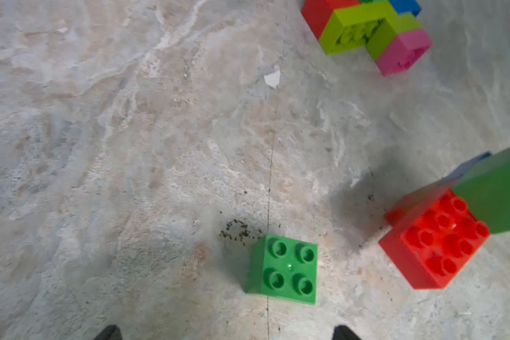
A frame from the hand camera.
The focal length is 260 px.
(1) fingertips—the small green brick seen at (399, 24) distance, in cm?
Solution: Roughly 29 centimetres
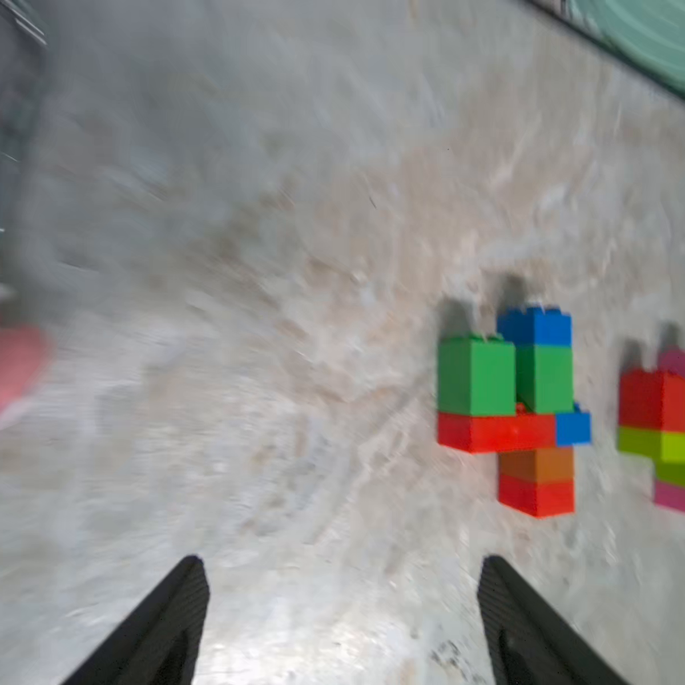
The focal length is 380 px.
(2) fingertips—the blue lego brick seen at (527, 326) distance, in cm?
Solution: Roughly 19 centimetres
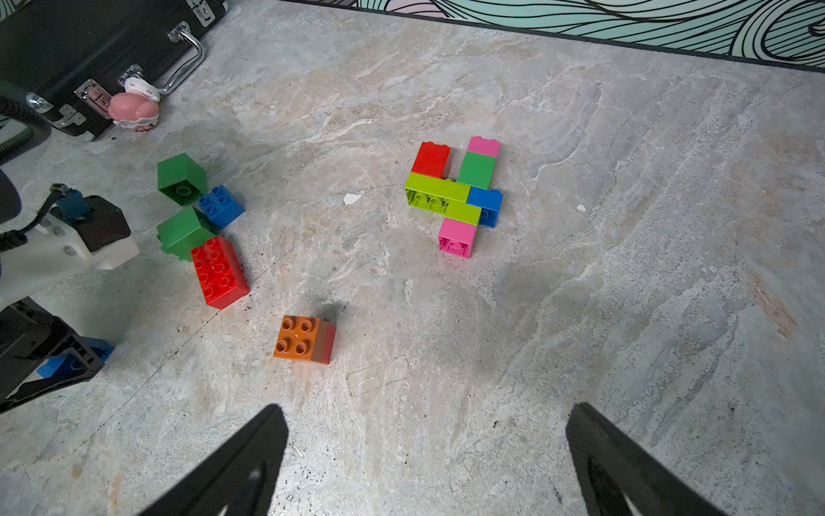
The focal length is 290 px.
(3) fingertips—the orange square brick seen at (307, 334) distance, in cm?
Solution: Roughly 16 centimetres
